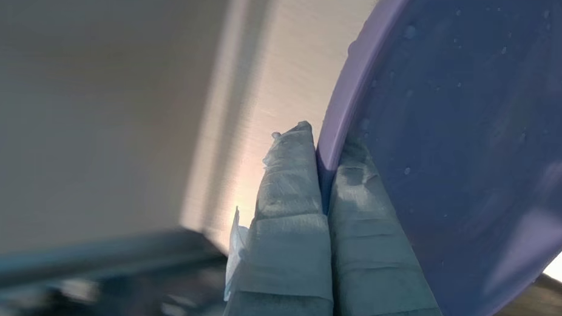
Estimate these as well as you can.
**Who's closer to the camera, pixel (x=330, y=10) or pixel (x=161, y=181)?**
Pixel (x=330, y=10).

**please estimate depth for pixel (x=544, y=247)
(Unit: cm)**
20.9 cm.

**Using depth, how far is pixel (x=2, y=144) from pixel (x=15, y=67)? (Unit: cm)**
7.9 cm.

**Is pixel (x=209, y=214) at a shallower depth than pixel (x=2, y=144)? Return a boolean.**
False

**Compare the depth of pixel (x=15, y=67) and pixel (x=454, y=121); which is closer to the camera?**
Pixel (x=454, y=121).

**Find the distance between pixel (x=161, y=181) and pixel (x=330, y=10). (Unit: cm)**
31.5 cm.

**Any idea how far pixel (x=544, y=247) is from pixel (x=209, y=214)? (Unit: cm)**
41.4 cm.

